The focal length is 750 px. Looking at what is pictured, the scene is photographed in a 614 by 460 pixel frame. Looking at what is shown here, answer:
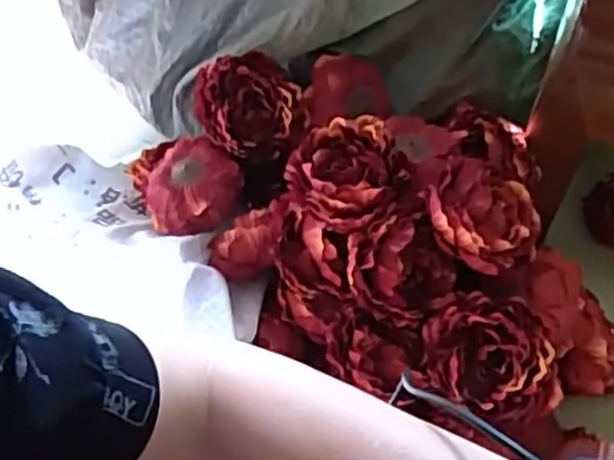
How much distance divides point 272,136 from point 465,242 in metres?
0.281

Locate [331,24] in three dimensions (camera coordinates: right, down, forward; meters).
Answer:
(0.026, -0.228, 0.866)

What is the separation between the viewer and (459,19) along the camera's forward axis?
905mm

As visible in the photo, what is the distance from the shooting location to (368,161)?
27.38 inches

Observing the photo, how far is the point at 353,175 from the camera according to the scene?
69.9 centimetres

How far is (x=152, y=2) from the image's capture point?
89.7 cm

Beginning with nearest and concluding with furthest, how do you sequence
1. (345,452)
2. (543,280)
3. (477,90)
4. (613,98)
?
1. (345,452)
2. (543,280)
3. (613,98)
4. (477,90)

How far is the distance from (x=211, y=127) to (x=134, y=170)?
0.148 metres

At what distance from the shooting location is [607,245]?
1.075 meters

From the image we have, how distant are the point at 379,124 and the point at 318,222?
0.106 metres

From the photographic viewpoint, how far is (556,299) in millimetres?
683

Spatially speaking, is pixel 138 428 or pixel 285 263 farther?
pixel 285 263

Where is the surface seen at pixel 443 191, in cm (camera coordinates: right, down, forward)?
(11.8, -3.2, 66.3)

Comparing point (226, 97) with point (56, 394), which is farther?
point (226, 97)

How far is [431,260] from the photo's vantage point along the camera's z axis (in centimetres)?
70.7

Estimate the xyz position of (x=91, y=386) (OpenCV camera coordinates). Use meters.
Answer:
(-0.076, 0.055, 0.258)

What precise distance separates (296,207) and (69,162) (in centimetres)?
39.2

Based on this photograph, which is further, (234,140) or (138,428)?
(234,140)

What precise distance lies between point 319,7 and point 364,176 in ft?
0.703

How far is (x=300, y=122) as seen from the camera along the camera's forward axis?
830 mm

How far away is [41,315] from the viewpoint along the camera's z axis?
26.4cm

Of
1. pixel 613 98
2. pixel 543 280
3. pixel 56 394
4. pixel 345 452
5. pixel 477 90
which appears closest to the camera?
pixel 56 394

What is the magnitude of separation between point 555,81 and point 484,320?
0.289 meters
